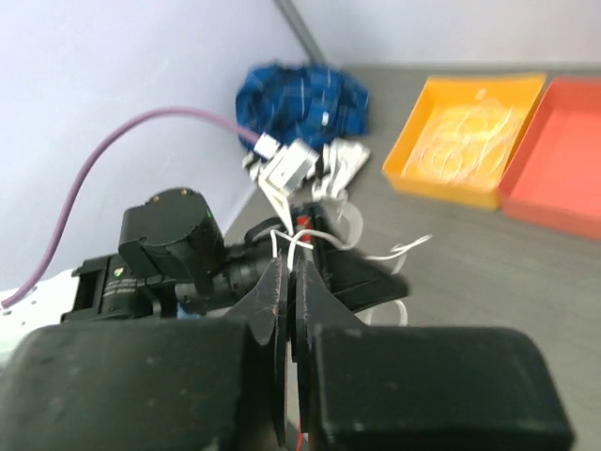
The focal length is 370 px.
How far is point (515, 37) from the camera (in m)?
0.596
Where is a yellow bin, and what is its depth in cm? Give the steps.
Pixel: (457, 141)
Edges: (436, 198), (481, 78)
Apparent span = sqrt((481 - 436)**2 + (198 - 78)**2) = 128 px
Real span ~ 20.9 cm
Distance from the camera = focal length * real span / apparent span = 370 * 20.9 / 128 = 60.4 cm
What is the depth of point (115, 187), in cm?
70.5
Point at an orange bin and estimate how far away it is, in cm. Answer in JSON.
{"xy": [549, 188], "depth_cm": 50.5}
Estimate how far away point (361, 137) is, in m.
0.750
